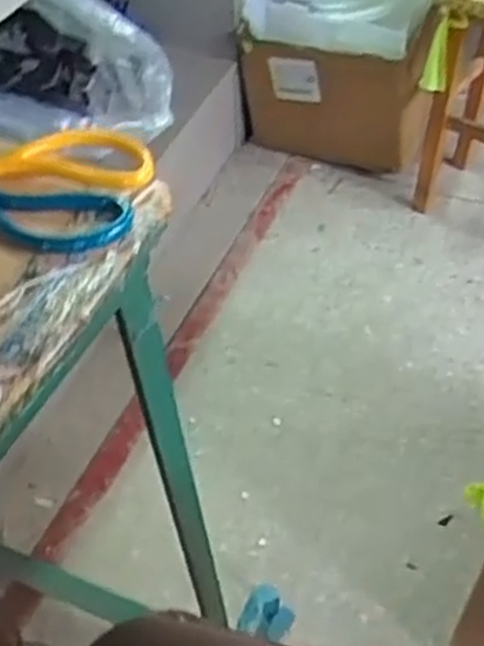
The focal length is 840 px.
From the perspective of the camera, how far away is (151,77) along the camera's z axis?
1266 millimetres

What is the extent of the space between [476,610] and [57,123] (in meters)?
0.870

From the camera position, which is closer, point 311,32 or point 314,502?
point 314,502

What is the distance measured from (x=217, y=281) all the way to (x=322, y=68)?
0.480 metres

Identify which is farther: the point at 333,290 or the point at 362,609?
the point at 333,290

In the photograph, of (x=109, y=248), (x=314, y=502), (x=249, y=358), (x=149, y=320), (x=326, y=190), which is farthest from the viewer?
(x=326, y=190)

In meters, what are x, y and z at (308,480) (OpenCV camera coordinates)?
(0.106, 0.248, 1.322)

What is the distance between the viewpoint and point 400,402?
141.1cm

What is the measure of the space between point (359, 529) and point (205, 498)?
0.777ft

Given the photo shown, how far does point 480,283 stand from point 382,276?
188 mm

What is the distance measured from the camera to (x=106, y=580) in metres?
1.183

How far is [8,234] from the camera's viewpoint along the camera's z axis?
504mm

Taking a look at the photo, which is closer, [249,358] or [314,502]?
[314,502]

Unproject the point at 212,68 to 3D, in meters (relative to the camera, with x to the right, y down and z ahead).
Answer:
(-0.063, -0.544, 1.777)

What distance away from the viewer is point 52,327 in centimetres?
45.5

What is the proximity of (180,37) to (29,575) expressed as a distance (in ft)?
3.586

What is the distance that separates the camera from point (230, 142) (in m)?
1.850

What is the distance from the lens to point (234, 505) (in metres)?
1.274

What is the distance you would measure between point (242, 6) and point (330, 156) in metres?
0.395

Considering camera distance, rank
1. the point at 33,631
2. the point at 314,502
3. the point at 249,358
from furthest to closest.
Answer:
1. the point at 249,358
2. the point at 314,502
3. the point at 33,631

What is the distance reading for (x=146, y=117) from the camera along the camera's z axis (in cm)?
126.3

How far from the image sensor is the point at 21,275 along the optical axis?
488 mm

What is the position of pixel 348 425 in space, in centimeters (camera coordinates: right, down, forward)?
(17.7, 16.9, 138.5)
